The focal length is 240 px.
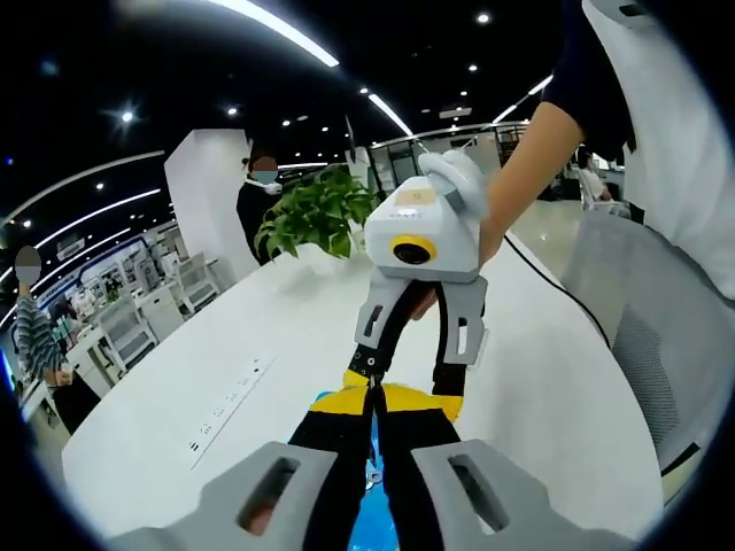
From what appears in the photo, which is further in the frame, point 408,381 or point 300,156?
point 300,156

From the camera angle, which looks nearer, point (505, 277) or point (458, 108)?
point (505, 277)

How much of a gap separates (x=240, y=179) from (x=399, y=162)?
3651 mm

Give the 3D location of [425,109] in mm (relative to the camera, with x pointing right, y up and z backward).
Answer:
(1199, 3782, -4470)

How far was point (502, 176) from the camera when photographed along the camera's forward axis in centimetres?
20.0

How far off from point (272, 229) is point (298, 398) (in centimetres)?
53.9

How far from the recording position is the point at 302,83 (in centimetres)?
259.5

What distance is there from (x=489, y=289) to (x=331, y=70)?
3.689 meters

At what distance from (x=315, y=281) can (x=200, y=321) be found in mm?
457

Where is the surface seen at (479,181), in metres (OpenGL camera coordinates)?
(0.065, 0.057, -0.129)

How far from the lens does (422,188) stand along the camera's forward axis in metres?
0.137

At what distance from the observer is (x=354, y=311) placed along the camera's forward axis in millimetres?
520

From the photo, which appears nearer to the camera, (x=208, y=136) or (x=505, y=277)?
(x=505, y=277)

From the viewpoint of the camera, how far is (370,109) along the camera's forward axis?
401.7 centimetres

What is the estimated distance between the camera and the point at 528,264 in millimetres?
477

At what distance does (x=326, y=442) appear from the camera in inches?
2.38

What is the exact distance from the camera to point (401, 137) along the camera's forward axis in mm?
5299

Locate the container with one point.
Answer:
(370, 510)
